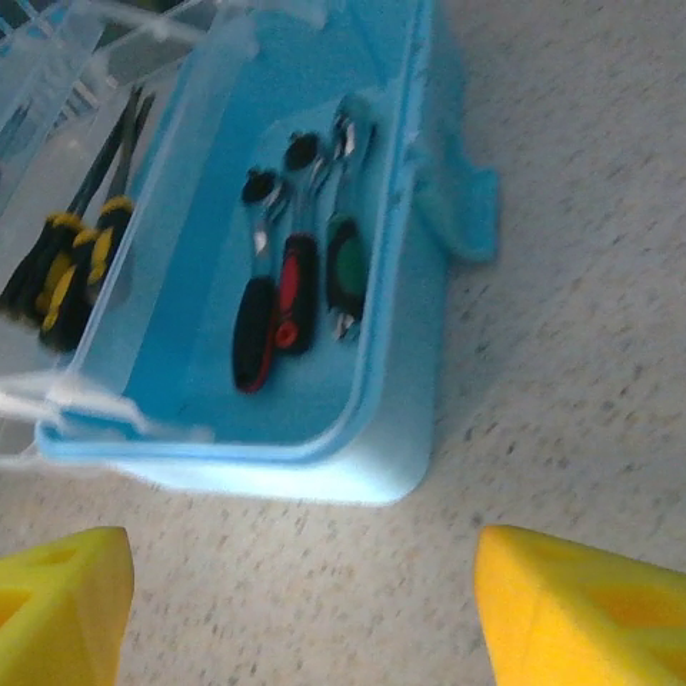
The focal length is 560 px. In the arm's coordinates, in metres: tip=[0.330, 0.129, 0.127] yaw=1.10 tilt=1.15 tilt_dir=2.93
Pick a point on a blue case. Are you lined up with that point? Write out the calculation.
Blue case: pixel (306, 465)
Spot straight below the gripper: (482, 644)
Offset right in the picture: about -0.023 m
Offset up in the picture: about 0.039 m
Picture right, in the arm's axes = (cos(yaw), sin(yaw)) = (cos(1.10), sin(1.10)) = (0.454, 0.891)
Picture up, in the arm's axes = (-sin(yaw), cos(yaw)) = (-0.891, 0.454)
Move = offset right * picture right + offset up * picture up = -0.023 * (0.454, 0.891) + 0.039 * (-0.891, 0.454) = (-0.045, -0.003) m
New position = tip + move = (0.330, 0.129) + (-0.045, -0.003) = (0.285, 0.126) m
Length of the move = sqrt((-0.045)^2 + (-0.003)^2) = 0.045 m
Lined up (within 0.02 m)? 0.045 >= 0.02, so no
